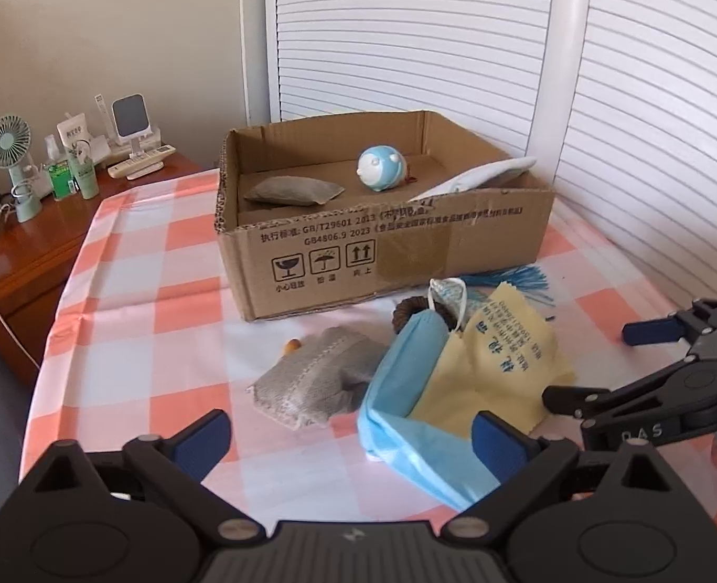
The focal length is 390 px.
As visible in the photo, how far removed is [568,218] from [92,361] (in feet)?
1.602

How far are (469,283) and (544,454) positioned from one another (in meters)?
0.231

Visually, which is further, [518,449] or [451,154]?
[451,154]

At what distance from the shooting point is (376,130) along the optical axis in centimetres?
45.5

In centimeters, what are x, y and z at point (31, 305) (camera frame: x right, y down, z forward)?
(-50.5, 1.0, 44.6)

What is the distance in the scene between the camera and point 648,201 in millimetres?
386

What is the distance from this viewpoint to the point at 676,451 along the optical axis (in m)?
0.178

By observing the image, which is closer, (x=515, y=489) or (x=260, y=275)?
(x=515, y=489)

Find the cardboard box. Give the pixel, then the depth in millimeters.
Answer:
[358, 242], 253 millimeters

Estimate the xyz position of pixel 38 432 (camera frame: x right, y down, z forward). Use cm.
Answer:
(-22.1, 9.1, 18.8)

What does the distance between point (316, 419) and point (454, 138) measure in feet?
1.161

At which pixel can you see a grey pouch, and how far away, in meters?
(292, 189), 0.352 meters

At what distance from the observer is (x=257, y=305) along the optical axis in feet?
0.853

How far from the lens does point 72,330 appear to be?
25.4 cm

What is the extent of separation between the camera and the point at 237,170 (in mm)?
418

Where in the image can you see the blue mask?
[410,389]

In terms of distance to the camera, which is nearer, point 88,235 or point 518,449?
point 518,449

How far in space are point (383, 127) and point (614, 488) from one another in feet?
1.519

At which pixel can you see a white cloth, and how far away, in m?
(479, 179), 0.259 m

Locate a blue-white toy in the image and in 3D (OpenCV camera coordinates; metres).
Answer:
(382, 167), at (0.023, -0.121, 0.367)

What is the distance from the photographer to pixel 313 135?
43.6 centimetres

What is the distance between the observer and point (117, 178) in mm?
622
